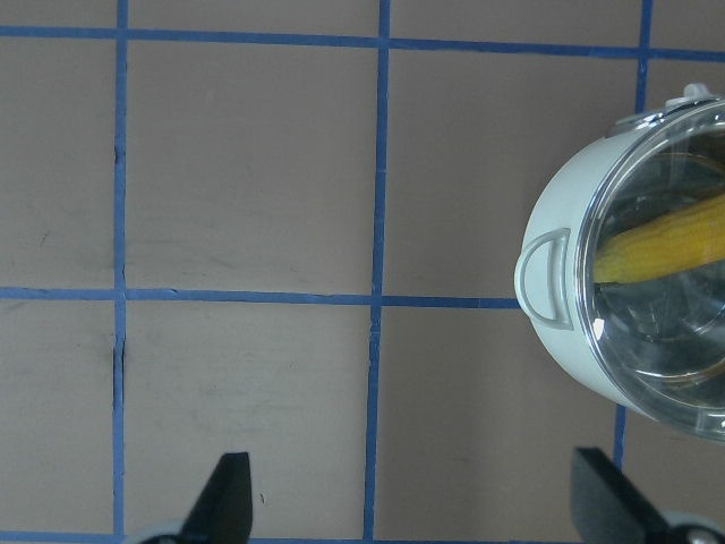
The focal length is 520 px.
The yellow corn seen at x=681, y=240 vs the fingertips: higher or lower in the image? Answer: higher
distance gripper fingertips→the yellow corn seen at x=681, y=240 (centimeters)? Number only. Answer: 34.5
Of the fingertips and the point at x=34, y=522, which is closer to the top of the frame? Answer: the fingertips
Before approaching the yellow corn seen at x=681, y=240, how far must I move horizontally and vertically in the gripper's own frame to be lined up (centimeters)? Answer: 23.1 to the right and 5.7 up
